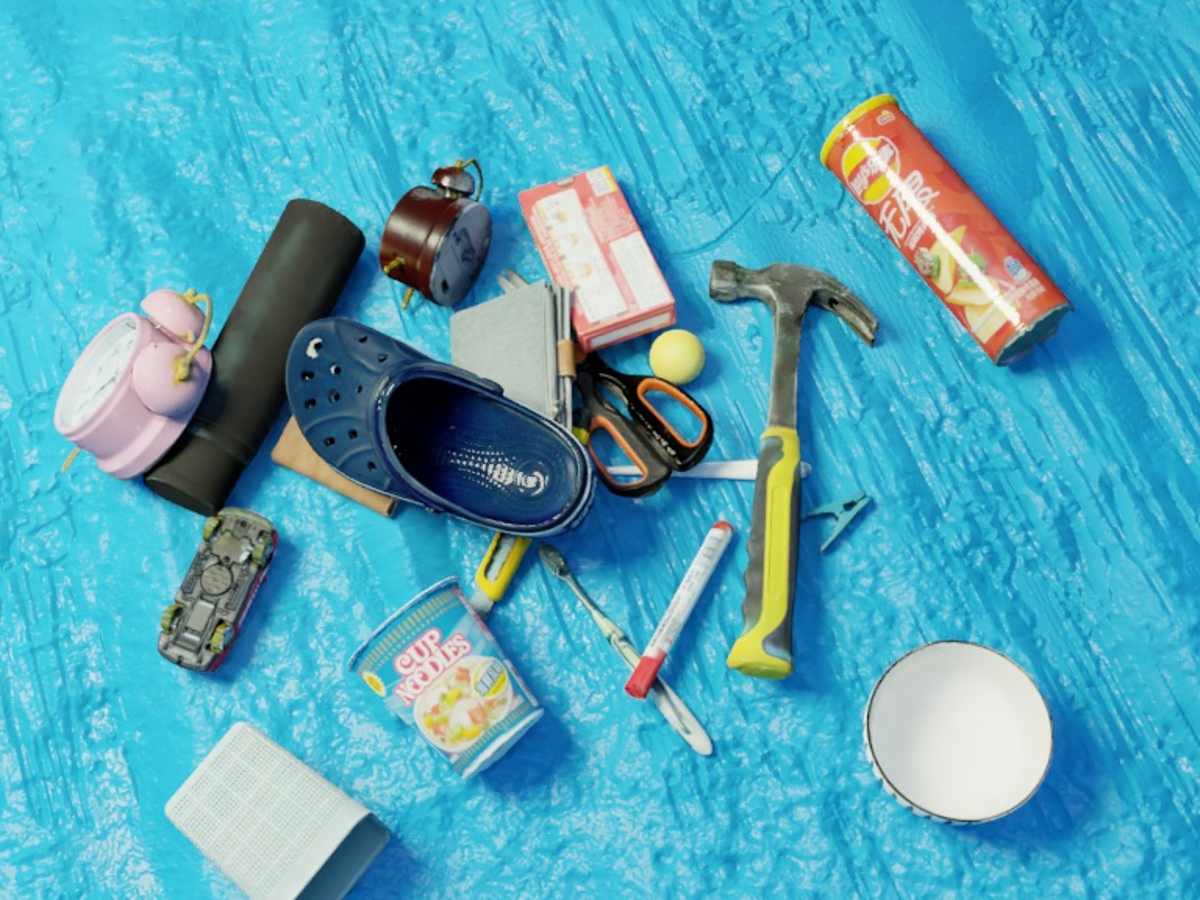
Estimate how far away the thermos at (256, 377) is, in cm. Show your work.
Opposite edges: (333, 208), (176, 504)
Actual size across the line of sight ≈ 25.0 cm
Apparent size = √((333 − 176)² + (504 − 208)²) = 335 px
Focal length ≈ 1430 px
Depth = focal length × actual size / apparent size = 1430 × 25.0 / 335 = 106.7 cm
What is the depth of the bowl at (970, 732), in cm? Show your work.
Opposite edges: (863, 732), (1054, 732)
Actual size across the line of sight ≈ 12.4 cm
Apparent size = 1054 − 863 = 191 px
Depth = focal length × actual size / apparent size = 1430 × 12.4 / 191 = 92.8 cm
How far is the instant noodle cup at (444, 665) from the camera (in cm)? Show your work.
Opposite edges: (392, 615), (517, 742)
Actual size across the line of sight ≈ 11.9 cm
Apparent size = √((517 − 392)² + (742 − 615)²) = 178 px
Depth = focal length × actual size / apparent size = 1430 × 11.9 / 178 = 95.6 cm
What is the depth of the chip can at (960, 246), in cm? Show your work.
Opposite edges: (847, 114), (1043, 340)
Actual size across the line of sight ≈ 22.2 cm
Apparent size = √((1043 − 847)² + (340 − 114)²) = 299 px
Depth = focal length × actual size / apparent size = 1430 × 22.2 / 299 = 106.2 cm
